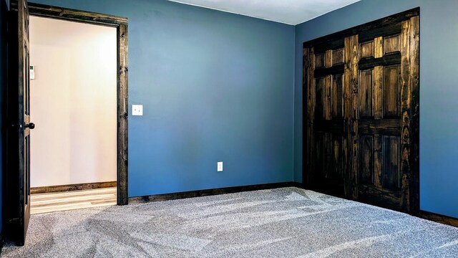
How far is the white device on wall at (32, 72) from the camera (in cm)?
410.9
